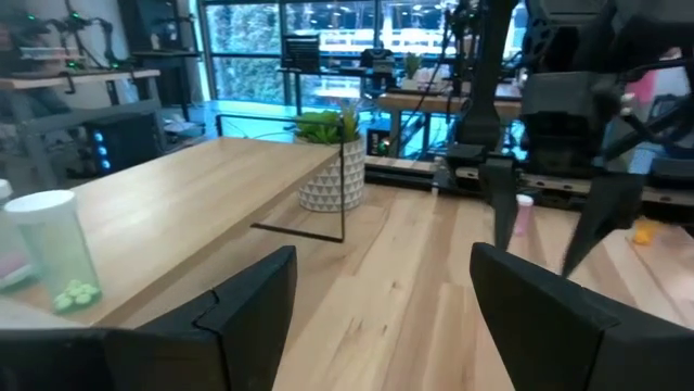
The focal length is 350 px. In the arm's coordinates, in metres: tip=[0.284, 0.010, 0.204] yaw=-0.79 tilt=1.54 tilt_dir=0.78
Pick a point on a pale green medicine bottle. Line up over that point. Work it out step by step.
Pale green medicine bottle: pixel (41, 212)
Spot straight below the gripper: below the image
Offset right in the image ≈ -0.157 m
Offset up in the image ≈ 0.056 m
Image right, in the arm's axes = (cos(yaw), sin(yaw)) = (cos(-0.79), sin(-0.79)) = (0.704, -0.710)
Image up, in the arm's axes = (-sin(yaw), cos(yaw)) = (0.710, 0.704)
Move = offset right × image right + offset up × image up = -0.157 × (0.704, -0.710) + 0.056 × (0.710, 0.704) = (-0.071, 0.151) m
Target = tip + move = (0.284, 0.010) + (-0.071, 0.151) = (0.213, 0.161) m
Length of the move = √((-0.071)² + 0.151²) = 0.167 m
Already lined up (within 0.02 m)? 0.167 ≥ 0.02, so no
